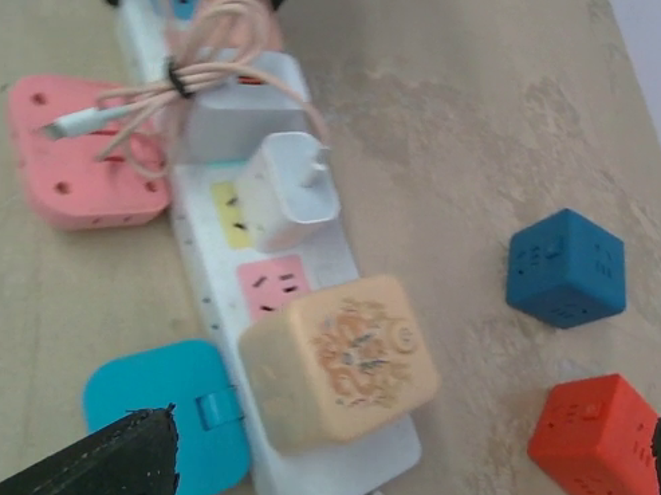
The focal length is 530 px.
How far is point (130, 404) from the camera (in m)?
0.202
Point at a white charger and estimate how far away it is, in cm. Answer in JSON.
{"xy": [286, 189], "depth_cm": 21.3}
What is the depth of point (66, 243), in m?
0.236
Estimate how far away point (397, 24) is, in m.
0.412
